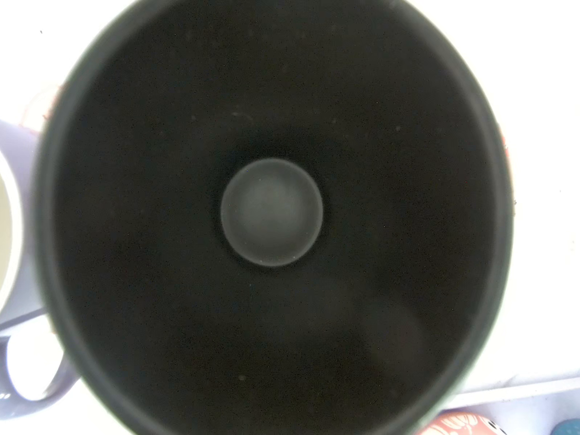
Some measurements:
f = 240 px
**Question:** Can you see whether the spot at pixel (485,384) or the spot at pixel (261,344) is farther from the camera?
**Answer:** the spot at pixel (485,384)

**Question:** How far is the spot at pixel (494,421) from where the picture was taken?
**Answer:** about 18.6 centimeters

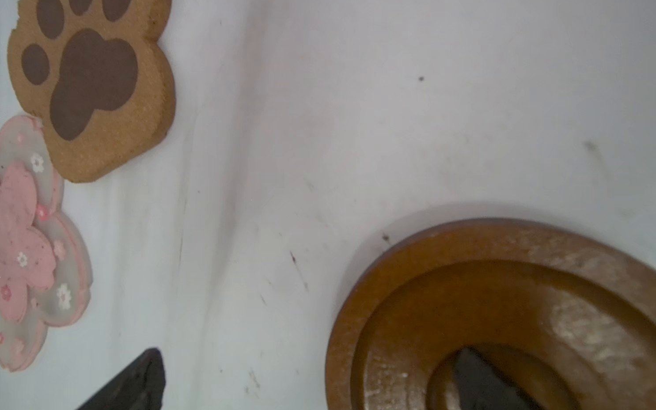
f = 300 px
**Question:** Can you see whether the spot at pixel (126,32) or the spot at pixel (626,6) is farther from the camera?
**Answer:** the spot at pixel (126,32)

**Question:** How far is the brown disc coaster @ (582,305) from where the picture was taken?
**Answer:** about 8.7 centimeters

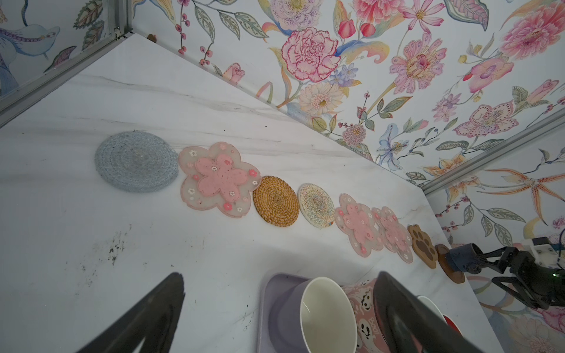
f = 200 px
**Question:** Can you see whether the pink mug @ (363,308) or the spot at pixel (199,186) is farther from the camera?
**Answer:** the spot at pixel (199,186)

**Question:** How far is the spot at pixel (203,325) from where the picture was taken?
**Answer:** about 24.4 centimeters

